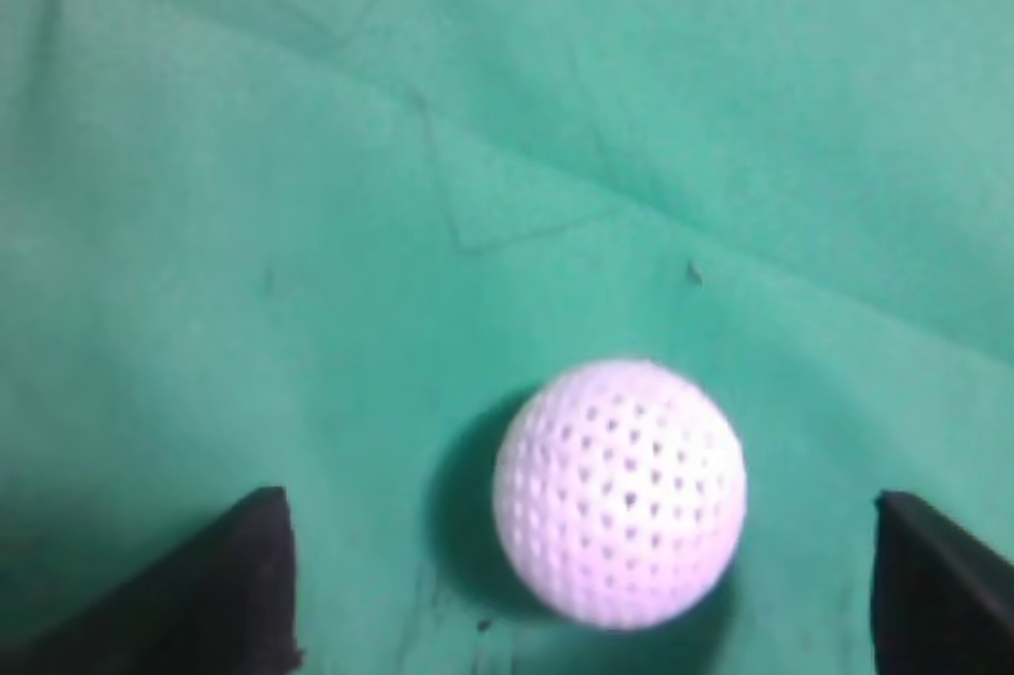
Hey, how wide's the ball located at (x=623, y=492), in inches? Number only. Answer: 1.7
